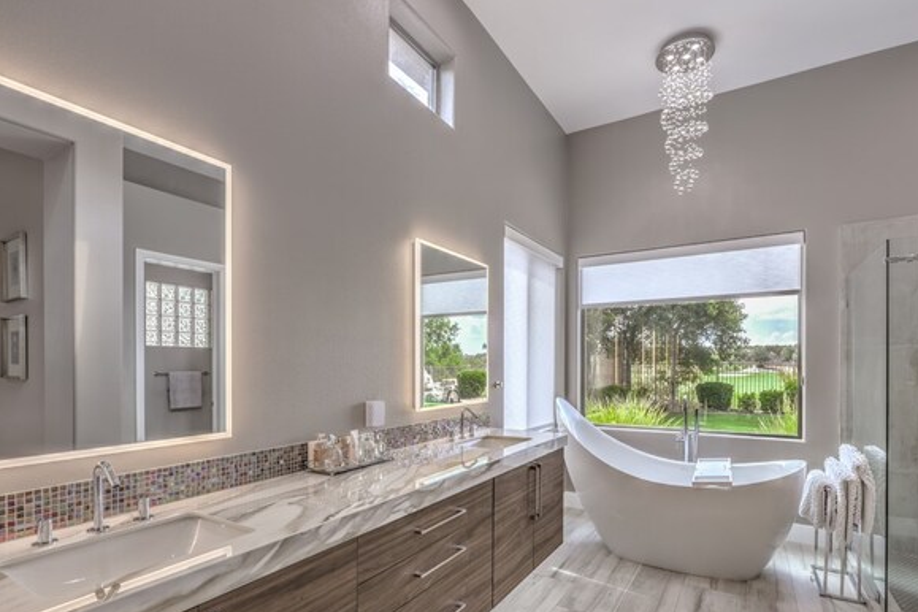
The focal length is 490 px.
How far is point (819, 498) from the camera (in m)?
2.807
